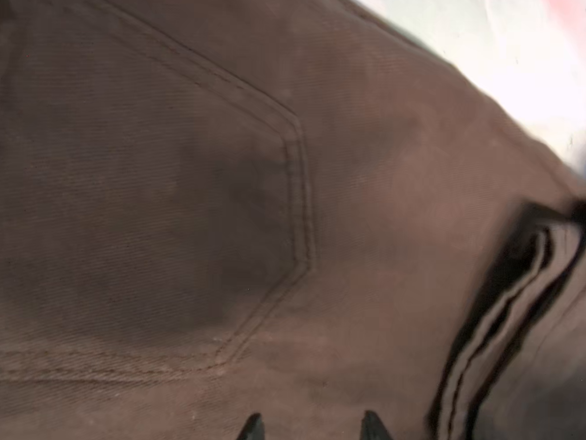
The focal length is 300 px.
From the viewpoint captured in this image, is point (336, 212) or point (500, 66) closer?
point (336, 212)

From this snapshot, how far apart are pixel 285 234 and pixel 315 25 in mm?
90

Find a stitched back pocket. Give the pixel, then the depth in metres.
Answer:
(135, 192), 0.128 metres

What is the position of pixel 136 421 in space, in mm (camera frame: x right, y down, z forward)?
(-71, 86, 133)

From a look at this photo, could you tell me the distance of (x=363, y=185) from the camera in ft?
0.501

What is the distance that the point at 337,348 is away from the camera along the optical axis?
0.155m

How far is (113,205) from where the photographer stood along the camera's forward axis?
126 mm

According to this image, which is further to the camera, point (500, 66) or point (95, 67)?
point (500, 66)

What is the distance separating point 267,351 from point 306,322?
0.024m

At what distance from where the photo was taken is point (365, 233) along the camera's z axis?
0.503 ft

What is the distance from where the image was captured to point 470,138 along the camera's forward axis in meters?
0.172

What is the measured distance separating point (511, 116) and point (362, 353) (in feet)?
0.528

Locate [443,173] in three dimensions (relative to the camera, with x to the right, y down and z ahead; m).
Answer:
(0.085, -0.024, 0.166)

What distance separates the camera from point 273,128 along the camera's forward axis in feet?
0.460

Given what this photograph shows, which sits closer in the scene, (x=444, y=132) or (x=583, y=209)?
(x=444, y=132)

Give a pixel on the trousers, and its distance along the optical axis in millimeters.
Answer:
(357, 238), 153 millimeters

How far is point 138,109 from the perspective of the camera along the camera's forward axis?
0.416 feet

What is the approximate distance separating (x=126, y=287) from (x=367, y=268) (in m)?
0.113

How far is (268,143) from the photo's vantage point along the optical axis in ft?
0.459
